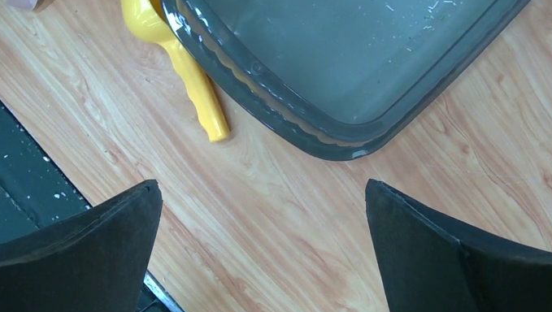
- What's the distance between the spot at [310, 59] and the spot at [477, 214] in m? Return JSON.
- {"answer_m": 0.257}
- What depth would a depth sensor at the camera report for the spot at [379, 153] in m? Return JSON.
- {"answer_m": 0.392}
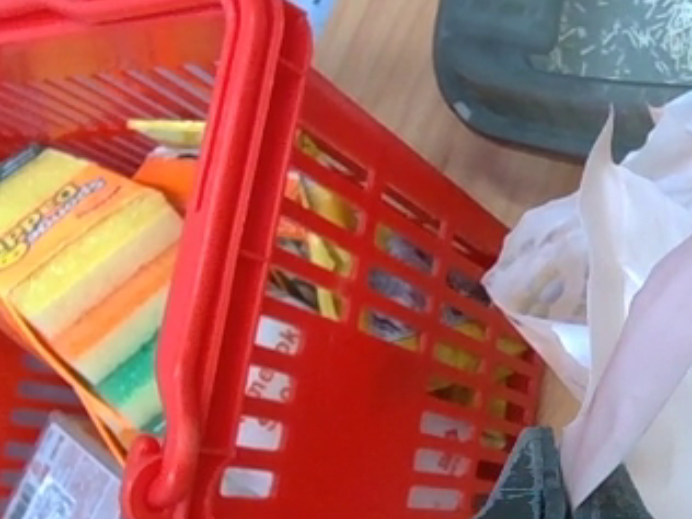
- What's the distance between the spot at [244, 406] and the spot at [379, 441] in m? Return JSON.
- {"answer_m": 0.074}
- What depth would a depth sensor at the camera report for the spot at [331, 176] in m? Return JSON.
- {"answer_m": 0.323}
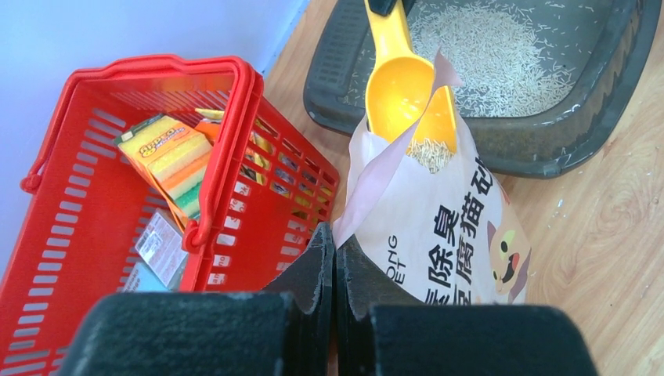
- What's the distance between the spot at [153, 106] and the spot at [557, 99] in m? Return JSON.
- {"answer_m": 0.488}
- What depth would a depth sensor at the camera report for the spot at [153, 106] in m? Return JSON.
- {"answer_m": 0.439}
